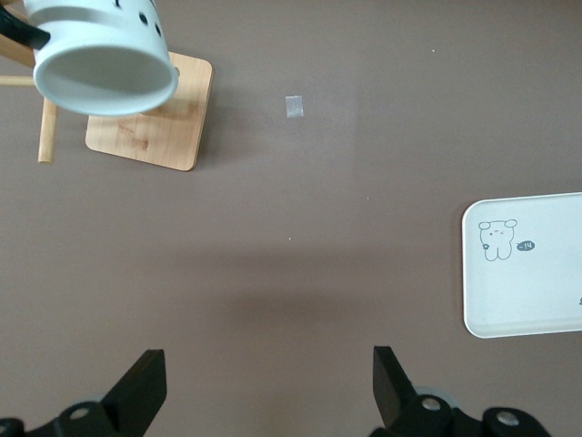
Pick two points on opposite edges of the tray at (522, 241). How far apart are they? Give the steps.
Physical size ~ 21.7 cm
Edge pixels: (521, 198), (524, 334)
Size in pixels = sqrt((524 - 521)**2 + (334 - 198)**2) = 136 px
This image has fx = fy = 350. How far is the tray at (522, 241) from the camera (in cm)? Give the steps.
Depth = focal length * physical size / size in pixels = 350 * 21.7 / 136 = 55.8 cm
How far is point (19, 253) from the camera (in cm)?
53.2
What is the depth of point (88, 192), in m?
0.523
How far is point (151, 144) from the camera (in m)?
0.506
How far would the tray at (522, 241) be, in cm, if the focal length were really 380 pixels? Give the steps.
Depth = focal length * physical size / size in pixels = 380 * 21.7 / 136 = 60.6 cm
